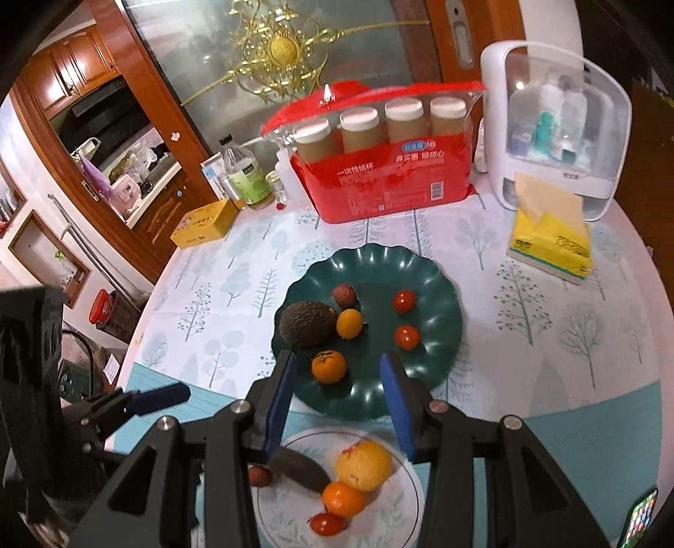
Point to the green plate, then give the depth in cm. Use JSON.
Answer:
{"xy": [442, 291], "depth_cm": 30.2}

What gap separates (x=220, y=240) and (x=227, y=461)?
1.930 ft

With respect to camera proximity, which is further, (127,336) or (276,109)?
(127,336)

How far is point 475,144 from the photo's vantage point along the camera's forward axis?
440mm

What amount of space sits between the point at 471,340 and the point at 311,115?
1.183 ft

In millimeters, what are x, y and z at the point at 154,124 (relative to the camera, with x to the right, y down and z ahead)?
(-496, -448, 451)

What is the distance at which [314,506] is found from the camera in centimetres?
21.6

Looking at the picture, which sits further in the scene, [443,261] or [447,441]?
[443,261]

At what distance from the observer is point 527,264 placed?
30.3 cm

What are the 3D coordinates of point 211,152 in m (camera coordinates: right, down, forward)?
(-0.343, -0.372, 0.564)

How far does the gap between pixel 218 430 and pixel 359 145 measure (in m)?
0.358

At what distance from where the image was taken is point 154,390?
0.154 m

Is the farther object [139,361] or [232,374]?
[139,361]

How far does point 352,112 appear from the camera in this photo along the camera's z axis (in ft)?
0.965

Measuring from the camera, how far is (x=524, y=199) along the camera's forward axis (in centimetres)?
27.2

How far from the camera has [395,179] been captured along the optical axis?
1.198 feet

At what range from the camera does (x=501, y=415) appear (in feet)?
0.712

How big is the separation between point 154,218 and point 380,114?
1427 millimetres
